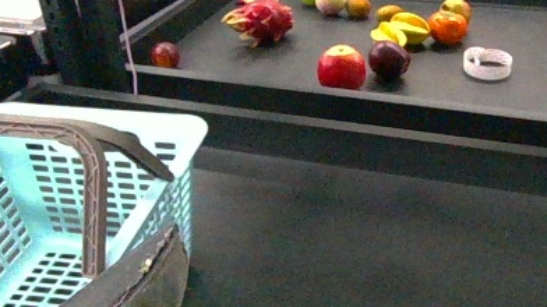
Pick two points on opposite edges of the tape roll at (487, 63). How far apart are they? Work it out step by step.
Real size ≈ 9.7 cm
Edges: (462, 61), (511, 68)
Size in pixels = √((511 − 462)² + (68 − 61)²) = 49 px
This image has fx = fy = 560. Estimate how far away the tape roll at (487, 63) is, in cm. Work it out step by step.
Distance from the camera = focal length × real size ÷ size in pixels = 560 × 9.7 ÷ 49 = 110.9 cm
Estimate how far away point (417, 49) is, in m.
1.185
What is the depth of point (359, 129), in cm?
82.7
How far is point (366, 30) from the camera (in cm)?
127.1
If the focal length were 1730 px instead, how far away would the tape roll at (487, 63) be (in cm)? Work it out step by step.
Distance from the camera = focal length × real size ÷ size in pixels = 1730 × 9.7 ÷ 49 = 342.5 cm
